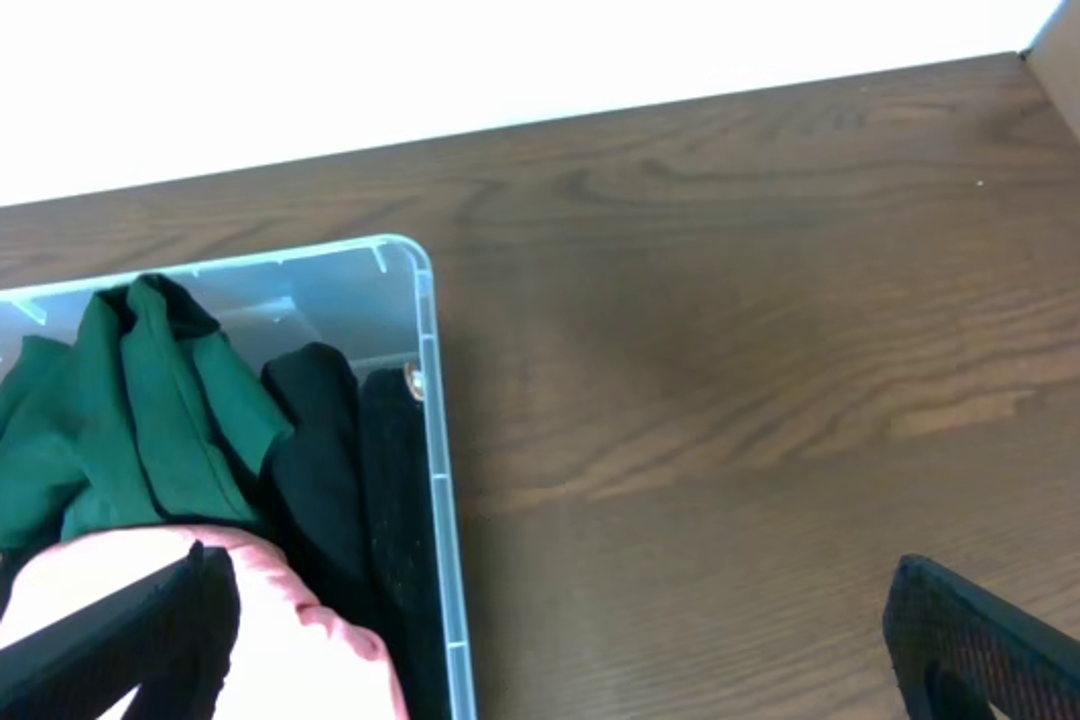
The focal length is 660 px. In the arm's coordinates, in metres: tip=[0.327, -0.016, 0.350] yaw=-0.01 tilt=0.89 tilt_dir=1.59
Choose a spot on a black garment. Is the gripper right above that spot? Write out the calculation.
Black garment: at (395, 458)
Spot straight below the gripper: (584, 672)
Gap right in the image ≈ -0.101 m
Gap up in the image ≈ 0.102 m
Image right, in the arm's axes = (cos(yaw), sin(yaw)) = (cos(-0.01), sin(-0.01)) = (1.000, -0.010)
Image up, in the arm's axes = (-sin(yaw), cos(yaw)) = (0.010, 1.000)
Move = gap right × image right + gap up × image up = -0.101 × (1.000, -0.010) + 0.102 × (0.010, 1.000) = (-0.100, 0.103) m
Goal = tip + move = (0.327, -0.016) + (-0.100, 0.103) = (0.227, 0.087) m
Distance to move = √((-0.100)² + 0.103²) = 0.144 m
Lined up (within 0.02 m)? 0.144 ≥ 0.02, so no
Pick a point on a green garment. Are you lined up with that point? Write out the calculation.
Green garment: at (133, 420)
Spot straight below the gripper: (584, 672)
Gap right in the image ≈ -0.217 m
Gap up in the image ≈ 0.105 m
Image right, in the arm's axes = (cos(yaw), sin(yaw)) = (cos(-0.01), sin(-0.01)) = (1.000, -0.010)
Image up, in the arm's axes = (-sin(yaw), cos(yaw)) = (0.010, 1.000)
Move = gap right × image right + gap up × image up = -0.217 × (1.000, -0.010) + 0.105 × (0.010, 1.000) = (-0.216, 0.107) m
Goal = tip + move = (0.327, -0.016) + (-0.216, 0.107) = (0.111, 0.091) m
Distance to move = √((-0.216)² + 0.107²) = 0.241 m
Lined up (within 0.02 m)? 0.241 ≥ 0.02, so no
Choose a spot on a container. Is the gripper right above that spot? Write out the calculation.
Container: at (342, 293)
Spot straight below the gripper: (584, 672)
Gap right in the image ≈ -0.151 m
Gap up in the image ≈ 0.215 m
Image right, in the arm's axes = (cos(yaw), sin(yaw)) = (cos(-0.01), sin(-0.01)) = (1.000, -0.010)
Image up, in the arm's axes = (-sin(yaw), cos(yaw)) = (0.010, 1.000)
Move = gap right × image right + gap up × image up = -0.151 × (1.000, -0.010) + 0.215 × (0.010, 1.000) = (-0.149, 0.217) m
Goal = tip + move = (0.327, -0.016) + (-0.149, 0.217) = (0.178, 0.201) m
Distance to move = √((-0.149)² + 0.217²) = 0.263 m
Lined up (within 0.02 m)? 0.263 ≥ 0.02, so no
